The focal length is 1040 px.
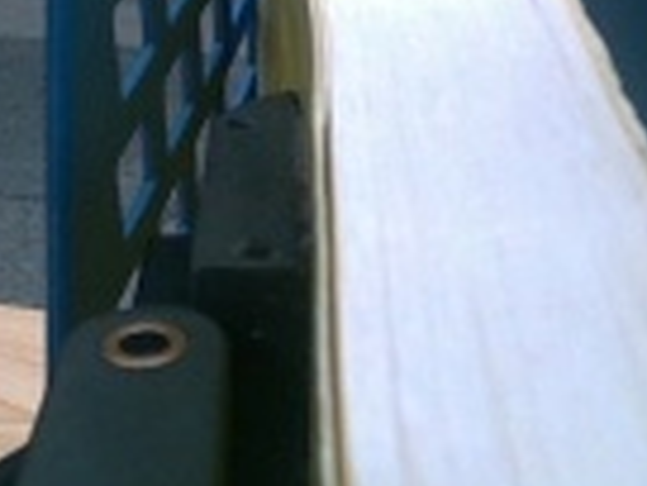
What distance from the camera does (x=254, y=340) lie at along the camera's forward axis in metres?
0.082

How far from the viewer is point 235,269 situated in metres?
0.080

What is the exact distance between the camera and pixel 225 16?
0.533ft

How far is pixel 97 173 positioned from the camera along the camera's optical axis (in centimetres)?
10.3

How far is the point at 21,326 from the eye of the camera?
373 millimetres

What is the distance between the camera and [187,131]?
0.481 ft

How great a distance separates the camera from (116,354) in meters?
0.075

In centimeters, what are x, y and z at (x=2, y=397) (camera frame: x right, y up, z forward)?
(-10.7, -5.1, 34.9)

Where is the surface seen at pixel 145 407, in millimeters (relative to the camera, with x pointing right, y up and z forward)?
(-12, -11, 69)

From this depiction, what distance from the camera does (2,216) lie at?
1380mm

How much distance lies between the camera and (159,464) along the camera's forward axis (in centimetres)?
6.4

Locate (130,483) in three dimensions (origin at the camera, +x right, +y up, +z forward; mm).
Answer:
(-11, -14, 62)
